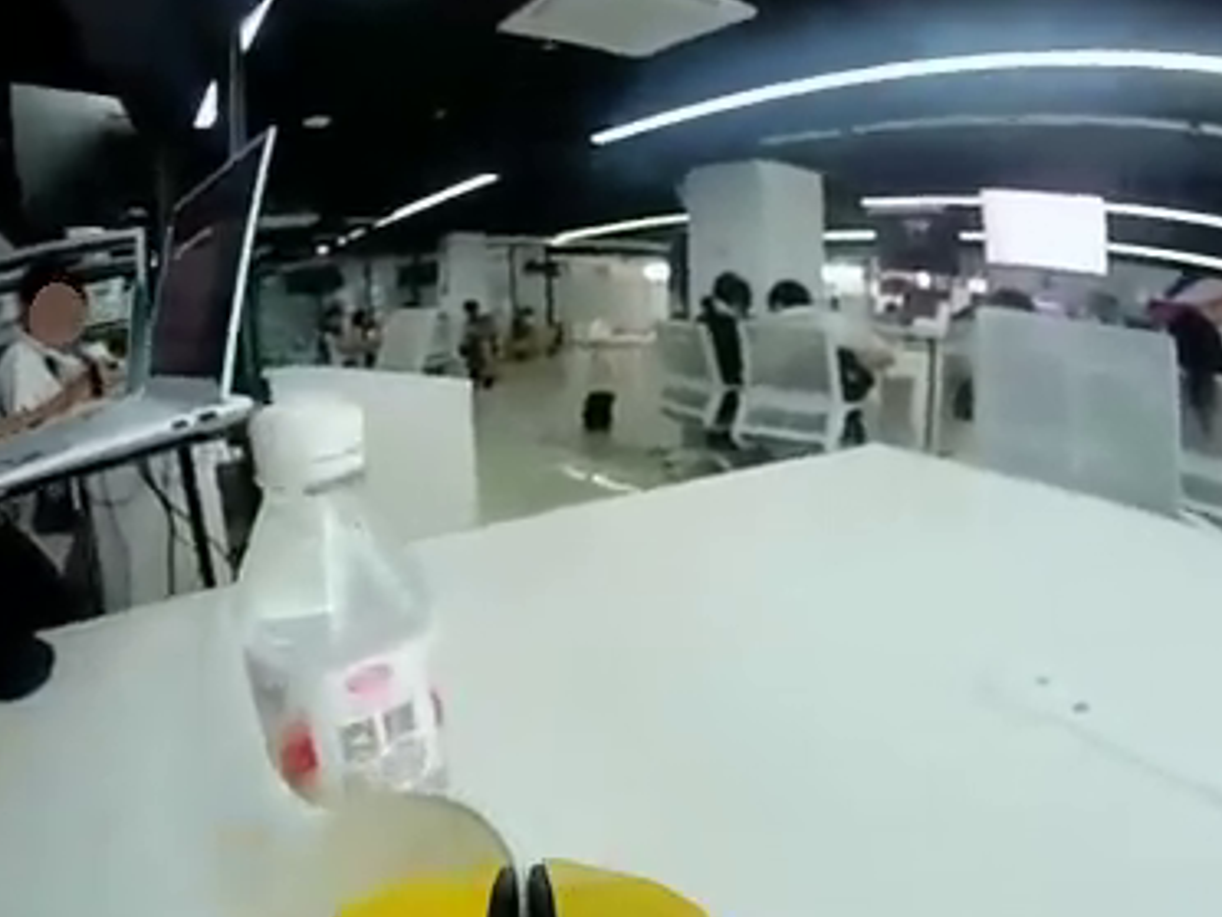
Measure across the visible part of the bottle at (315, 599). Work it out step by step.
Real span ≈ 5.2 cm
Endpoints: (241, 608), (421, 588)
Span in pixels = √((421 - 241)² + (608 - 588)²) = 181 px
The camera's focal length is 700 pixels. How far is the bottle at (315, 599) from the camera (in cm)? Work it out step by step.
Distance = focal length × real span / span in pixels = 700 × 5.2 / 181 = 20.1 cm
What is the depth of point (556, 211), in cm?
477.0
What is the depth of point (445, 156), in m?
4.745
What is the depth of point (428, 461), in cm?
205.8
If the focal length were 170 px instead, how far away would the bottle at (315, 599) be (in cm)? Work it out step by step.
Distance = focal length × real span / span in pixels = 170 × 5.2 / 181 = 4.9 cm
